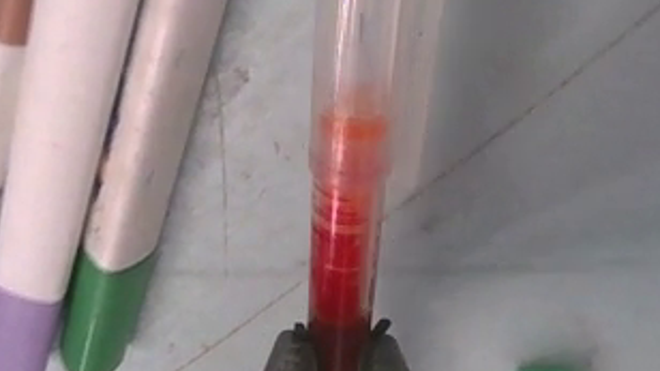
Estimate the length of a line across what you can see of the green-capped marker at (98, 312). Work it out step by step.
Physical size ~ 1.3 cm
Edges: (67, 304), (137, 322)
Size in pixels = sqrt((137 - 67)**2 + (322 - 304)**2) = 72 px
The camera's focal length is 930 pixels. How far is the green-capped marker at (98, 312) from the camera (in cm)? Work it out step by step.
Distance from the camera = focal length * physical size / size in pixels = 930 * 1.3 / 72 = 16.8 cm
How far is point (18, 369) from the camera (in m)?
0.168
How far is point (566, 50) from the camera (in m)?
0.132
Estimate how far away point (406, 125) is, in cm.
11.8
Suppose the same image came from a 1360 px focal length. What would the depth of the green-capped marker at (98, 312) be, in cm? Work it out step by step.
Distance from the camera = focal length * physical size / size in pixels = 1360 * 1.3 / 72 = 24.6 cm
